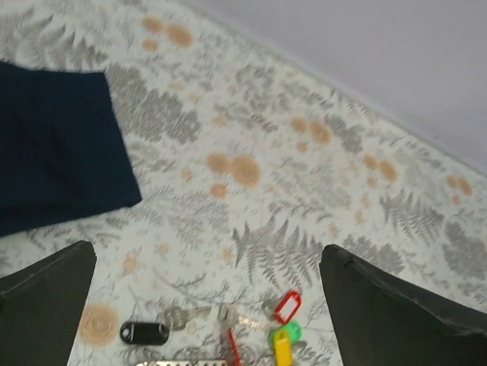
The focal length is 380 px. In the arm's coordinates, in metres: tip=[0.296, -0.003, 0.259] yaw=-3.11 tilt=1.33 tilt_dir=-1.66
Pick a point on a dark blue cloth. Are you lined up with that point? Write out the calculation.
Dark blue cloth: pixel (7, 151)
Where the gripper would land if it went straight down: (92, 322)
Error right in the image ≈ -0.101 m
Error up in the image ≈ 0.141 m
Image right, in the arm's axes = (cos(yaw), sin(yaw)) = (cos(-3.11), sin(-3.11)) = (-1.000, -0.032)
Image up, in the arm's axes = (-sin(yaw), cos(yaw)) = (0.032, -1.000)
Move = error right * image right + error up * image up = -0.101 * (-1.000, -0.032) + 0.141 * (0.032, -1.000) = (0.106, -0.138) m
Target = tip + move = (0.296, -0.003) + (0.106, -0.138) = (0.402, -0.141) m
Distance to move = sqrt(0.106^2 + (-0.138)^2) = 0.174 m
Lined up (within 0.02 m)? 0.174 >= 0.02, so no
